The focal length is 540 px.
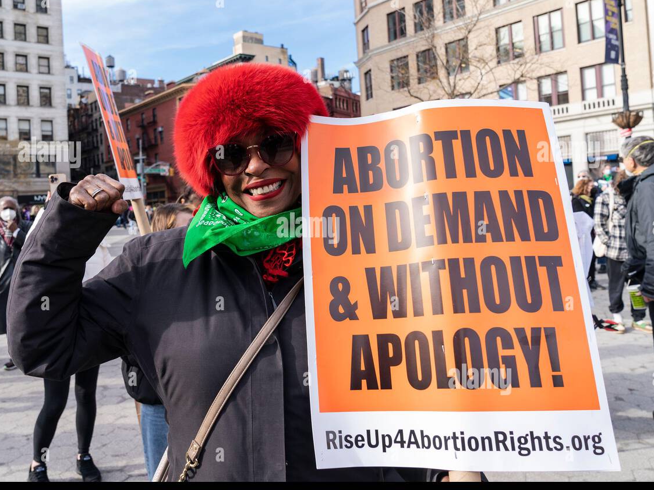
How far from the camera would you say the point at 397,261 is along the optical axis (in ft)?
5.26

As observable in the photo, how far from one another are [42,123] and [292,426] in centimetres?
5382

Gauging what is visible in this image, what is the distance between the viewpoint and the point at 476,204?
1.62m

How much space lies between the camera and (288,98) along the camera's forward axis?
5.44 ft

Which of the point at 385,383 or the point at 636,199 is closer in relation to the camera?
the point at 385,383

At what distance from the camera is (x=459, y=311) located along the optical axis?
1.55 m

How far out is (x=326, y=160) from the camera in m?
1.70

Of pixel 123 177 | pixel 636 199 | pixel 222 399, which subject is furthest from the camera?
pixel 636 199

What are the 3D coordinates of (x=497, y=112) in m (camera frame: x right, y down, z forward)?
(0.54, -0.42, 1.73)

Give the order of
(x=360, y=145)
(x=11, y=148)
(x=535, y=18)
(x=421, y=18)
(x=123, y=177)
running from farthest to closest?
(x=11, y=148) → (x=535, y=18) → (x=421, y=18) → (x=123, y=177) → (x=360, y=145)

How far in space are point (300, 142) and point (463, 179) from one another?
1.68 ft

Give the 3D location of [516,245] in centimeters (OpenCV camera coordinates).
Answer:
(55, 0, 160)

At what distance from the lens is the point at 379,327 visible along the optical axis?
157 cm

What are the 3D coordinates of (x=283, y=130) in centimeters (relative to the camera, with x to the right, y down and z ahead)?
(-13, -35, 165)

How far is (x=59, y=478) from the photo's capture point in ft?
13.0

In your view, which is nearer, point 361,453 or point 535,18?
point 361,453

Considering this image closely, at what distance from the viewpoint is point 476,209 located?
161cm

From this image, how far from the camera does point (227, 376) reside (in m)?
1.47

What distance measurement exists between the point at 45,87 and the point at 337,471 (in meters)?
54.8

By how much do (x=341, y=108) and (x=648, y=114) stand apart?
151ft

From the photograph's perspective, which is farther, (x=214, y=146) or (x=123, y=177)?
(x=123, y=177)

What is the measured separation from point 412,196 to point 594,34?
3386 centimetres

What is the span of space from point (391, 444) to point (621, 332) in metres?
7.40
